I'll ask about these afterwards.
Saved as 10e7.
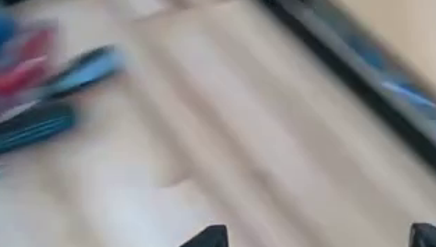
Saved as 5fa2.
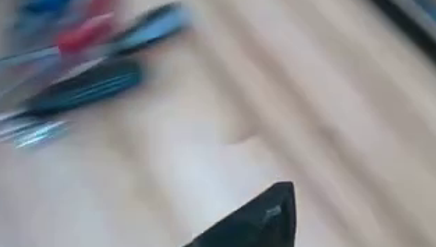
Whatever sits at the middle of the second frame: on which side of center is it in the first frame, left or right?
left
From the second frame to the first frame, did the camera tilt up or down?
up
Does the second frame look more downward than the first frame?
yes
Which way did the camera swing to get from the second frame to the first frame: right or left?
right
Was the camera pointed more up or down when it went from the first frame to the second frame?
down
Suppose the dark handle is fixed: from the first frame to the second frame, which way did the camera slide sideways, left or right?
left
